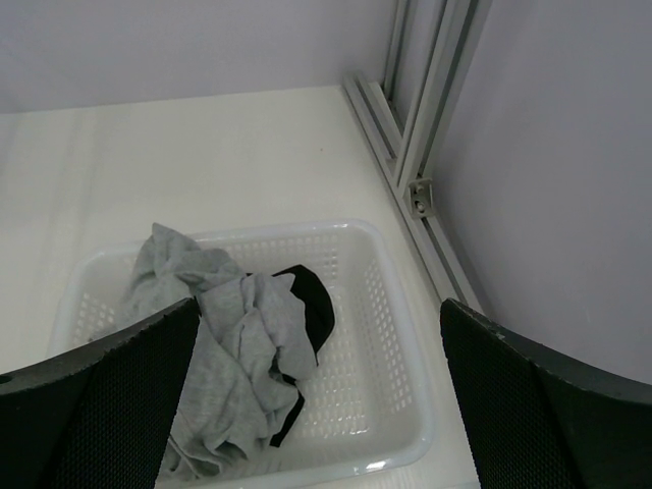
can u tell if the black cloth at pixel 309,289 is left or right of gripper left
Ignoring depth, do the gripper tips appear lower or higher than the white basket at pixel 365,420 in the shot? higher
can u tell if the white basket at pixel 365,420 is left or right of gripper right
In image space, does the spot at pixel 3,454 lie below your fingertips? yes
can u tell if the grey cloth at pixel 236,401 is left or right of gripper left
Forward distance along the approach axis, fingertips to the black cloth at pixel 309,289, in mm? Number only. 185
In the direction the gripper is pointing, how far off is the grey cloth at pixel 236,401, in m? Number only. 0.037
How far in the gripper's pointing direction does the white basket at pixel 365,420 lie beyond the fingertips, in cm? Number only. 5.8
